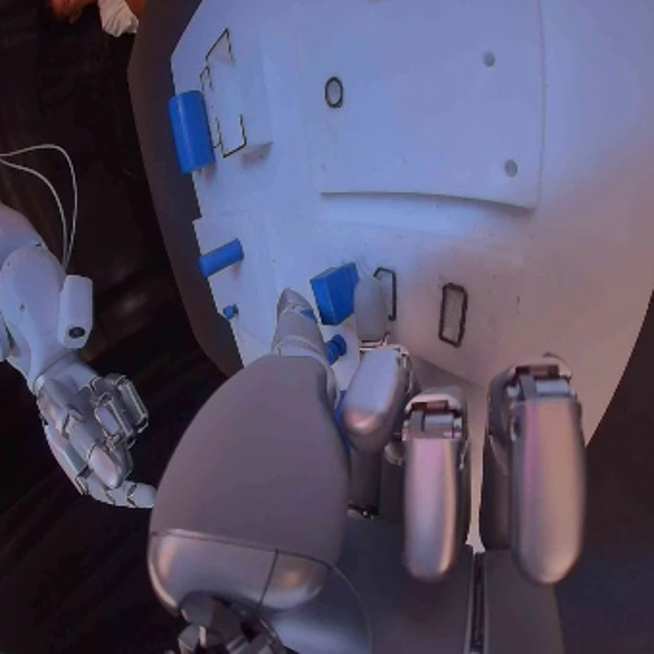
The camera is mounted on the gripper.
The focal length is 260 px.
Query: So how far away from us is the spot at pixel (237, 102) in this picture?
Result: I'd say 0.148 m.
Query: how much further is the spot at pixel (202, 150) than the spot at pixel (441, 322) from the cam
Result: The spot at pixel (202, 150) sits 0.093 m further back.
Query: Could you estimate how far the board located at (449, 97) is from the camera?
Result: The camera is 0.079 m from the board located at (449, 97).
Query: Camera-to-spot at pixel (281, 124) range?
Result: Estimated at 0.153 m.
